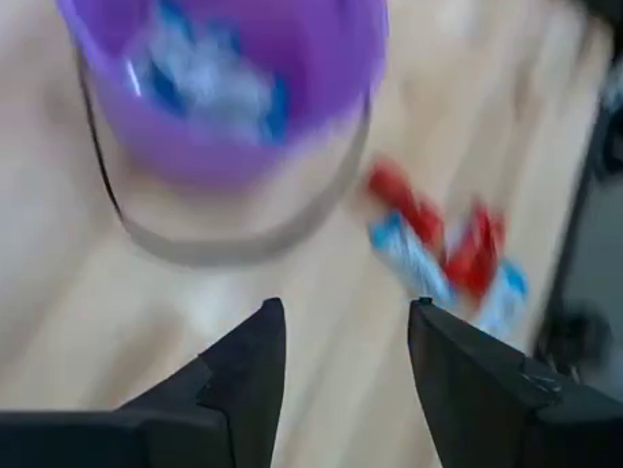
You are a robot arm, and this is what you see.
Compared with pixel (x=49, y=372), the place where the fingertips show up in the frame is higher.
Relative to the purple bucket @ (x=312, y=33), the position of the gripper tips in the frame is lower.
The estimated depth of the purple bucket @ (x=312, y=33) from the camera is 314 mm.
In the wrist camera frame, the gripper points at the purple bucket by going up.
